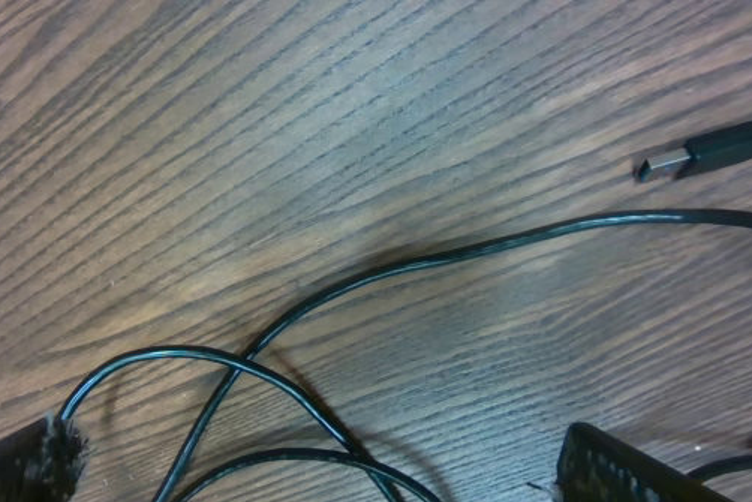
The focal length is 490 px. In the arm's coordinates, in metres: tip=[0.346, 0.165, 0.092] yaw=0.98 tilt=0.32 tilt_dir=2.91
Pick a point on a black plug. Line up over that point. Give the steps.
Black plug: pixel (721, 149)
Going straight down, the gripper lands at: (354, 323)
Gap right in the picture ≈ 0.123 m
Gap up in the picture ≈ 0.067 m
Picture right, in the arm's axes = (cos(yaw), sin(yaw)) = (cos(0.98), sin(0.98)) = (0.557, 0.830)
Picture up, in the arm's axes = (-sin(yaw), cos(yaw)) = (-0.830, 0.557)
Move = gap right × picture right + gap up × picture up = 0.123 × (0.557, 0.830) + 0.067 × (-0.830, 0.557) = (0.013, 0.139) m
Goal = tip + move = (0.346, 0.165) + (0.013, 0.139) = (0.359, 0.304) m
Distance to move = √(0.013² + 0.139²) = 0.140 m
Lined up before the move (within 0.02 m)? 0.140 ≥ 0.02, so no
